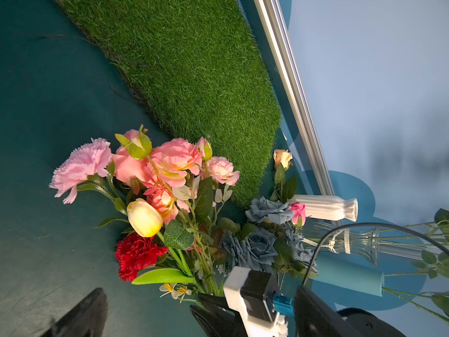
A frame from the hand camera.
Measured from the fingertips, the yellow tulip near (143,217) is 12 cm away.
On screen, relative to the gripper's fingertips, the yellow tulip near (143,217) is higher.
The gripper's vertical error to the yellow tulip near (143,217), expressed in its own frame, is 4 cm down.
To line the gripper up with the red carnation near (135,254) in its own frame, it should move 8 cm left and 8 cm down.
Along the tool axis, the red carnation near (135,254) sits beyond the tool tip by 10 cm.
